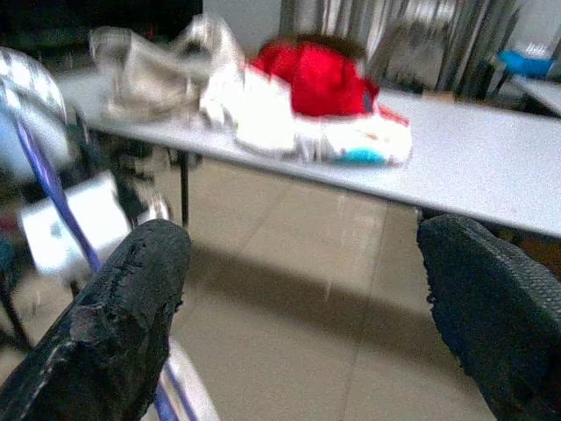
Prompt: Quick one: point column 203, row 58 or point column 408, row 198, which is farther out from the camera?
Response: point column 203, row 58

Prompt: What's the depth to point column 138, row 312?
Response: 2.5 inches

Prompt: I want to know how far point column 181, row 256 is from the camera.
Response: 3.6 inches

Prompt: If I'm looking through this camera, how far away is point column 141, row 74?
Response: 28.3 inches

